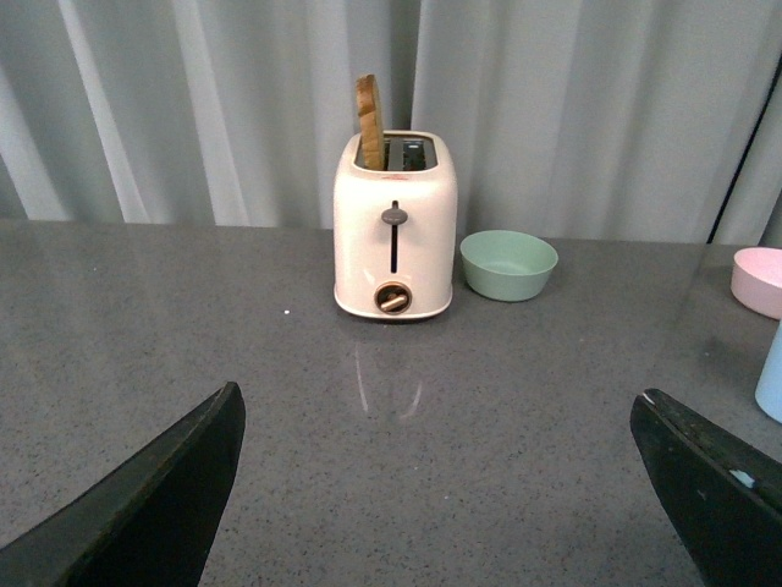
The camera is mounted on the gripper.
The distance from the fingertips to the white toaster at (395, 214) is 36 centimeters.
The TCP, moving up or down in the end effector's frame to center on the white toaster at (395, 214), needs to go 9 centimeters down.
